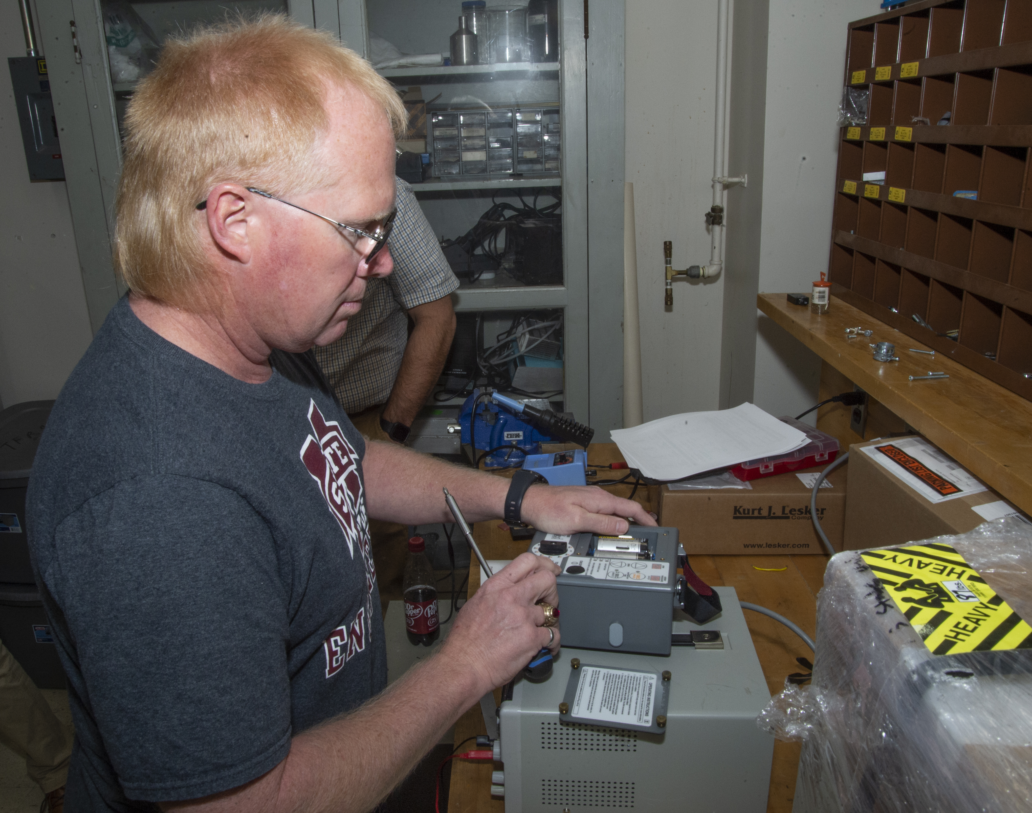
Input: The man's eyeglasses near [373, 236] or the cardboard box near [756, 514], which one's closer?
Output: the man's eyeglasses
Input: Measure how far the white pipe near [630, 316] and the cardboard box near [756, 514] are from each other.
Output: 33.1 inches
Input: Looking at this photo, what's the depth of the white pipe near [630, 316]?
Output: 78.7 inches
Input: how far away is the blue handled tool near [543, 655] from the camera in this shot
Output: 35.9 inches
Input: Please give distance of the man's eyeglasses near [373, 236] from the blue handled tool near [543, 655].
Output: 17.5 inches
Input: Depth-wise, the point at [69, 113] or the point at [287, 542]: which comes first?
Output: the point at [287, 542]
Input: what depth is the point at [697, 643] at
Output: 37.3 inches
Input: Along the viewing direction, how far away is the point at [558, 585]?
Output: 37.0 inches
